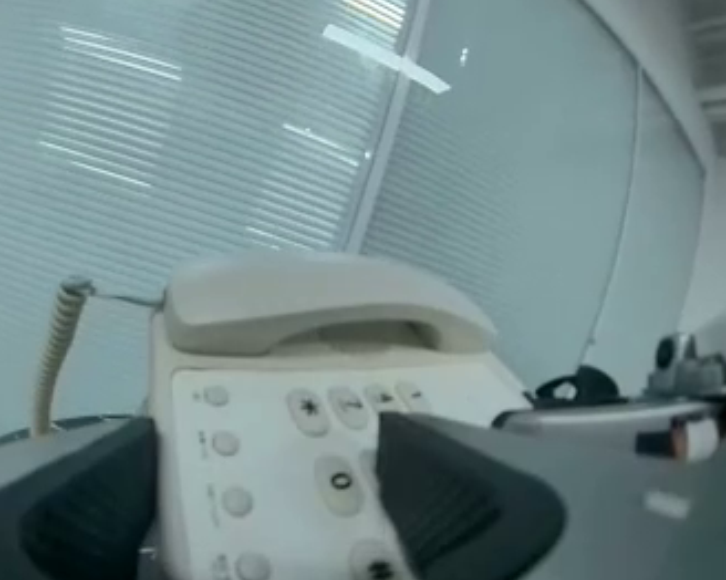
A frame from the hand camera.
(1) How far does the surface at <125, 58> sit from the surface at <49, 229> in cm?
Solution: 40.8 centimeters
(2) How far does the surface at <67, 147> sit from the surface at <91, 277> in cm?
Solution: 29.1 centimeters
(3) How far does the surface at <262, 231> sit from the surface at <479, 233> in cm?
Solution: 59.4 centimeters
(4) How much distance separates the camera from the surface at <262, 231> in cm?
Solution: 69.6 centimeters
(5) Is the gap between the camera and the surface at <49, 229> smaller than 100 centimeters?
Solution: Yes
